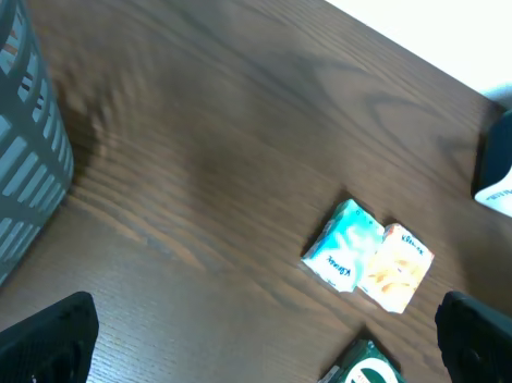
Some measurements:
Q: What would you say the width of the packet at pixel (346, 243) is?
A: Approximately 4.8 centimetres
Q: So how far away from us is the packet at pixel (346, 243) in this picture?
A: Approximately 33.2 centimetres
